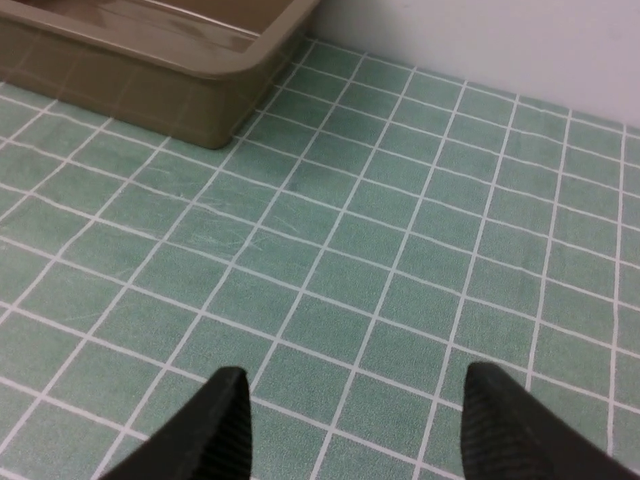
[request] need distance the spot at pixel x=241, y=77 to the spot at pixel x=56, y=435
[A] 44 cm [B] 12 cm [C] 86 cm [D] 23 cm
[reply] [D] 23 cm
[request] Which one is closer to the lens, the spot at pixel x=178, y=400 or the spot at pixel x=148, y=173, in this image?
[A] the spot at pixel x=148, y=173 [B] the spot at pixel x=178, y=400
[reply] [B] the spot at pixel x=178, y=400
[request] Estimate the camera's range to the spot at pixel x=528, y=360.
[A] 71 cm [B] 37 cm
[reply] [B] 37 cm
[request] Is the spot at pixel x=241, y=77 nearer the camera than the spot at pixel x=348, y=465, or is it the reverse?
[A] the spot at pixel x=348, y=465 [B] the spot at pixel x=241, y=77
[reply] [A] the spot at pixel x=348, y=465
